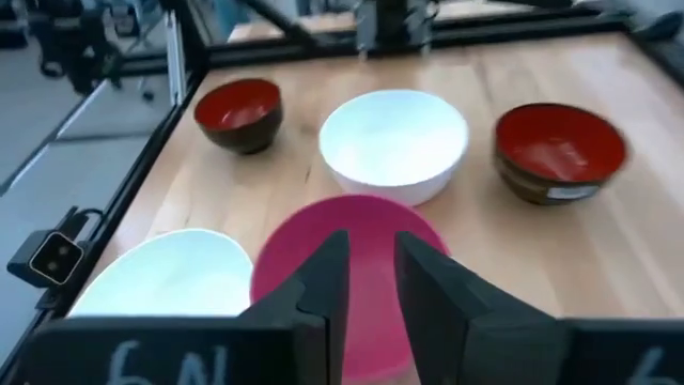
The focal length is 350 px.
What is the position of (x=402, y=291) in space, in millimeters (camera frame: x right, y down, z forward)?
(17, 27, 94)

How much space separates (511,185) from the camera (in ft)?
1.11

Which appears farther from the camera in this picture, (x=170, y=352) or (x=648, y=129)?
(x=648, y=129)

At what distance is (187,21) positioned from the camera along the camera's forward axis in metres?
0.59

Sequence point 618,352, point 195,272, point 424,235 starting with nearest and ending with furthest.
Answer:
point 618,352
point 424,235
point 195,272

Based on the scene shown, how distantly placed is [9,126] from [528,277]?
286.5 centimetres

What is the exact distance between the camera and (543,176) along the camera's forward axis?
0.978 feet

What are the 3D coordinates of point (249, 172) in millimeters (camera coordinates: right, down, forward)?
(-119, -26, 449)

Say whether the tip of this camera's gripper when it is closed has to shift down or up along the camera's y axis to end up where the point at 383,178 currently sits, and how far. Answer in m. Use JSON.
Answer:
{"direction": "up", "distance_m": 0.036}

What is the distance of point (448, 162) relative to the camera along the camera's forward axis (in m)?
0.40

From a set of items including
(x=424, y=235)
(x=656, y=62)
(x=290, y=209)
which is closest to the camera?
(x=424, y=235)

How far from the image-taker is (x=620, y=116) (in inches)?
17.12

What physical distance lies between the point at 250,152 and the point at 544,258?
0.36m

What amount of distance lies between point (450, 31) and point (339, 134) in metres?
0.35

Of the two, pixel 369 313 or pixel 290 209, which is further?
pixel 290 209

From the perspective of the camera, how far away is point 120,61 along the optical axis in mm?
670

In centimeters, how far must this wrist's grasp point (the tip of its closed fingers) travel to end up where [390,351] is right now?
19.8

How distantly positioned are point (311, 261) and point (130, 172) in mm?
483

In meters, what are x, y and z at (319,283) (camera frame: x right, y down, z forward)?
(-0.005, 0.019, 0.071)

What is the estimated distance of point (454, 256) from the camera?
33.3 centimetres

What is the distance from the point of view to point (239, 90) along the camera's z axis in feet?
1.57

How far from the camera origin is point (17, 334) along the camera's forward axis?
1.095 ft

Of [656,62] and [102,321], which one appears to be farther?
[656,62]

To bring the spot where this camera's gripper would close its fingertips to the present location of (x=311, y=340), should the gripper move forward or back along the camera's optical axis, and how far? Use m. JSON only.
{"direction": "back", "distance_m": 0.057}

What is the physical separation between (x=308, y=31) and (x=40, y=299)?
54.1 cm

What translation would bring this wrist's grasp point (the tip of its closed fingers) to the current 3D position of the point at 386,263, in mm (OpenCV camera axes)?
(31, 47, 208)

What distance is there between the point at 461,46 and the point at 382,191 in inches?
15.86
